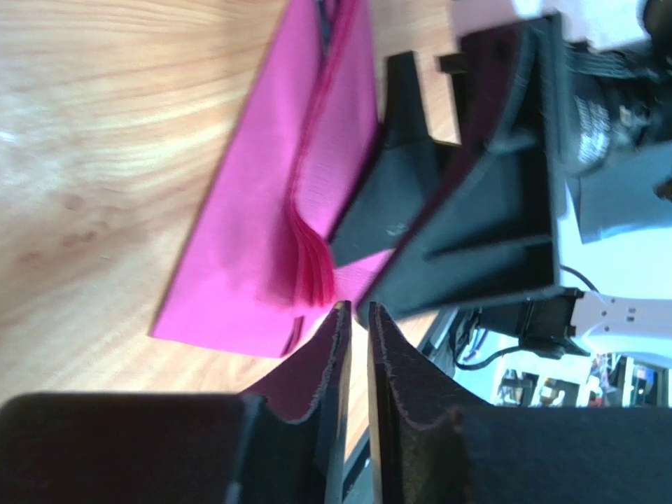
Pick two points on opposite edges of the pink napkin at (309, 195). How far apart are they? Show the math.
Real size: about 16.8 cm
Endpoints: (244, 353), (372, 46)
Apparent size = sqrt((372 - 244)^2 + (353 - 46)^2) = 333 px
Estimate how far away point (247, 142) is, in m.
0.18
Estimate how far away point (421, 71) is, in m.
0.32
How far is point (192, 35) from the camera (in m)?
0.15
